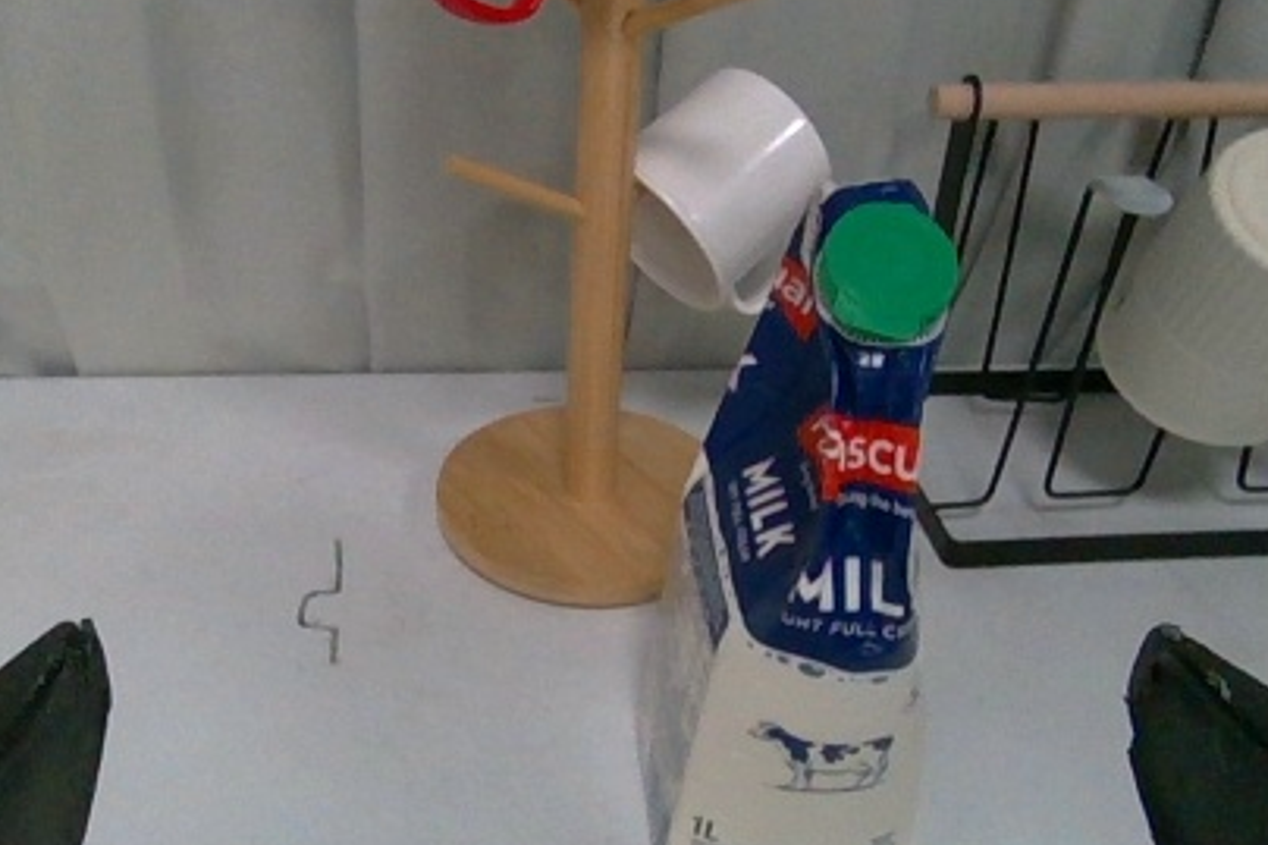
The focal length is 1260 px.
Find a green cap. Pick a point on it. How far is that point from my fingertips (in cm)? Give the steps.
Where the fingertips would meet: pixel (590, 635), depth ≈ 10.2 cm
Green cap: pixel (889, 265), depth ≈ 27.4 cm
Forward = object depth - fingertip depth = 27.4 - 10.2 = 17.2 cm
Right of the fingertips ≈ 8.0 cm
Down from the fingertips ≈ -4.4 cm
Distance = √(forward² + right² + down²) = √(17.2² + 8.0² + (-4.4)²) = 19.5 cm
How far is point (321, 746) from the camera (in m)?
0.42
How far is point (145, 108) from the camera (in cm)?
50.8
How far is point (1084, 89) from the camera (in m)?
0.47
